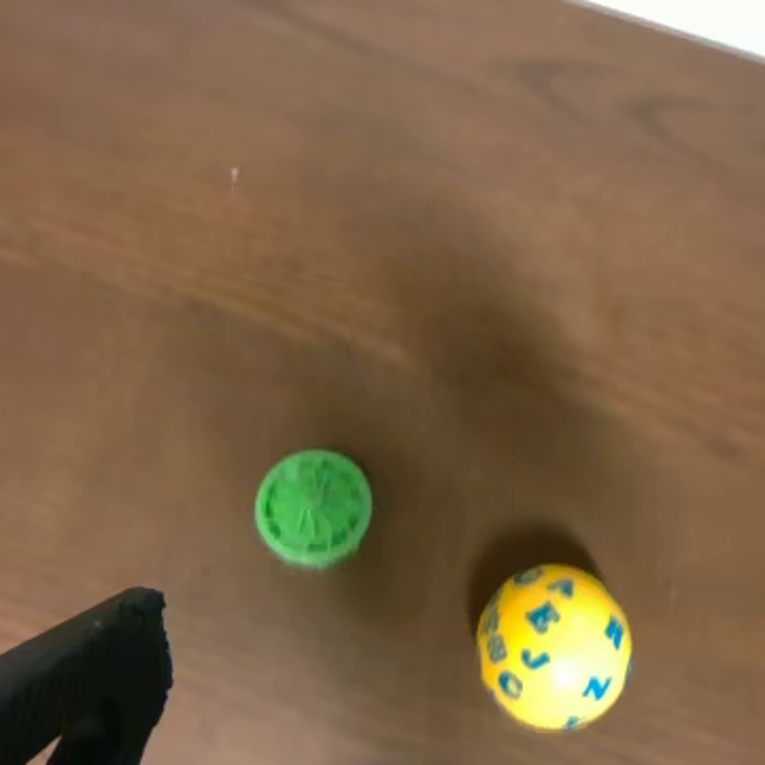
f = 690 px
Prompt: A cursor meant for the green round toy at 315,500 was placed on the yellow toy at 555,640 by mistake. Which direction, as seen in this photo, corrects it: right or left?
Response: left

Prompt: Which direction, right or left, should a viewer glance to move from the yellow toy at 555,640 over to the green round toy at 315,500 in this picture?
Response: left

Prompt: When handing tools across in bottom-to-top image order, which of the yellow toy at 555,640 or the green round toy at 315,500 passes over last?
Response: the green round toy

